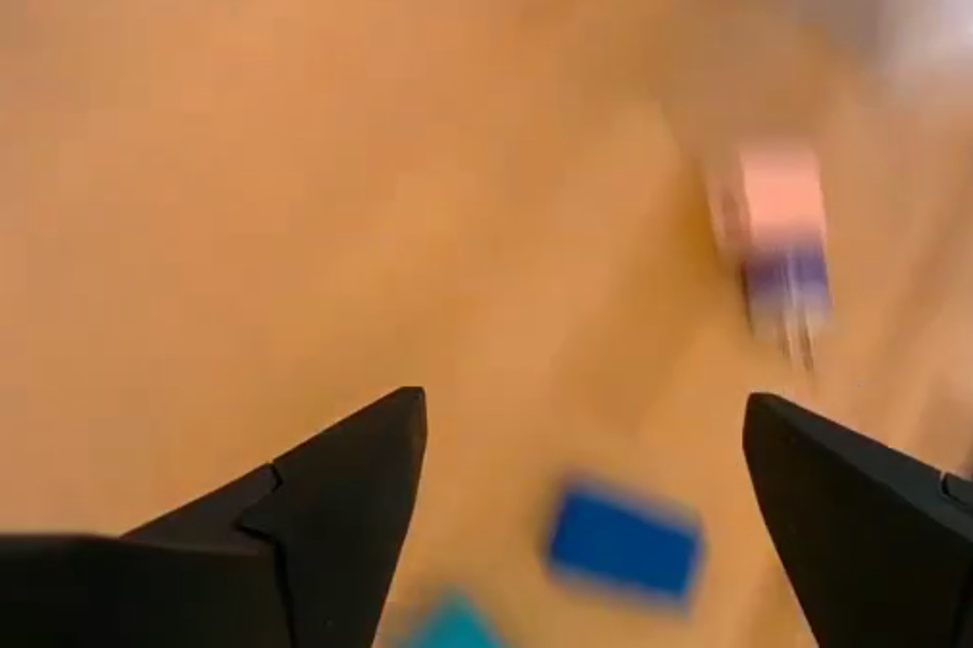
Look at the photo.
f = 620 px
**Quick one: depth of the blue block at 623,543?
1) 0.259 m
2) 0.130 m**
1

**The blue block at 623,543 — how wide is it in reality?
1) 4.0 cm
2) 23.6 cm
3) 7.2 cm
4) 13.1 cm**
1

